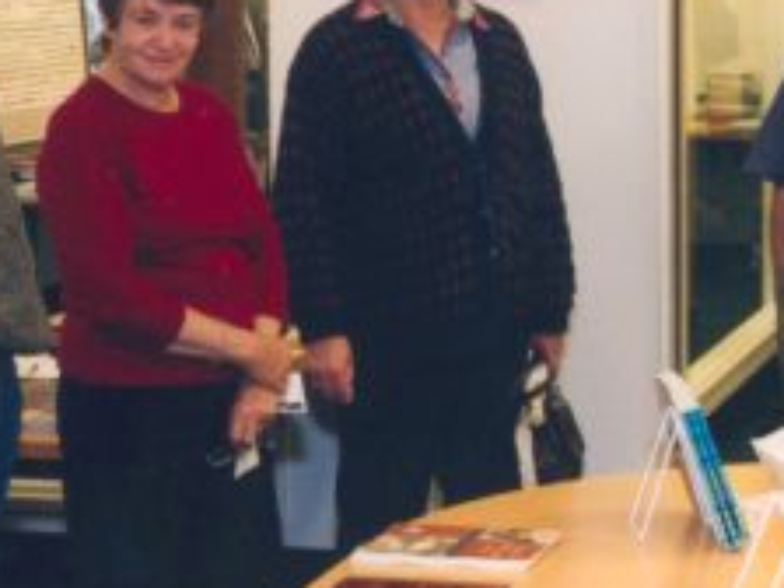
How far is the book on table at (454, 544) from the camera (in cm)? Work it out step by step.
Edges: (366, 544), (550, 550)
Actual size ≈ 23.5 cm
Size in pixels = √((550 - 366)² + (550 - 544)²) = 184 px
Focal length ≈ 2050 px
Depth = focal length · actual size / size in pixels = 2050 · 23.5 / 184 = 261.8 cm
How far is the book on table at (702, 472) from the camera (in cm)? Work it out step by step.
Edges: (668, 372), (734, 552)
Actual size ≈ 24.5 cm
Size in pixels = √((734 - 668)² + (552 - 372)²) = 192 px
Depth = focal length · actual size / size in pixels = 2050 · 24.5 / 192 = 261.6 cm
